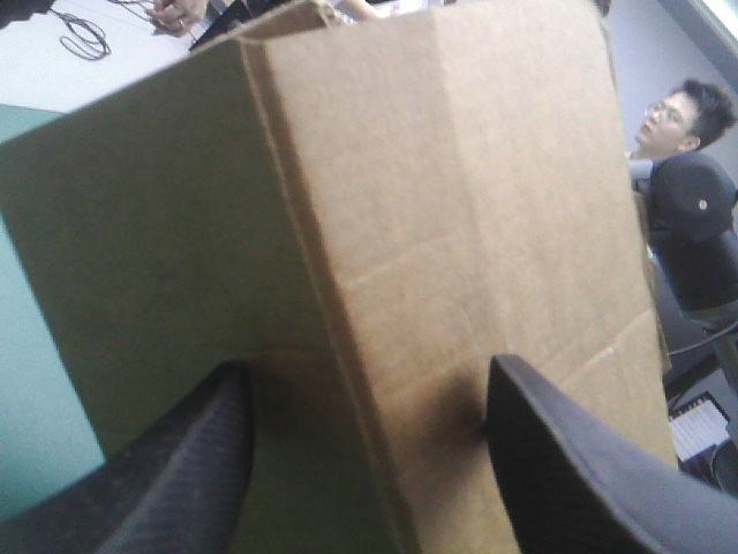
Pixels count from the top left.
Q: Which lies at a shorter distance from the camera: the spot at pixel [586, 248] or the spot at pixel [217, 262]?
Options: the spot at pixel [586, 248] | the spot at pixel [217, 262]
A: the spot at pixel [217, 262]
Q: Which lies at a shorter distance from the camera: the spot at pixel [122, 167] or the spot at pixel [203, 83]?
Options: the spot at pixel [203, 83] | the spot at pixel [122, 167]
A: the spot at pixel [203, 83]
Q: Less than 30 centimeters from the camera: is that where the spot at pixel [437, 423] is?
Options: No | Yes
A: Yes
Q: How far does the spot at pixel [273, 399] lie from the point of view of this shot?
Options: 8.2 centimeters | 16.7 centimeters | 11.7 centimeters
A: 11.7 centimeters
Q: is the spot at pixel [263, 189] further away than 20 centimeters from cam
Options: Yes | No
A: No
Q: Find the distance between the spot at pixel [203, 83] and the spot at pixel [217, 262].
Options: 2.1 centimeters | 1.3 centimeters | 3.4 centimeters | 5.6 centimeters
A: 3.4 centimeters
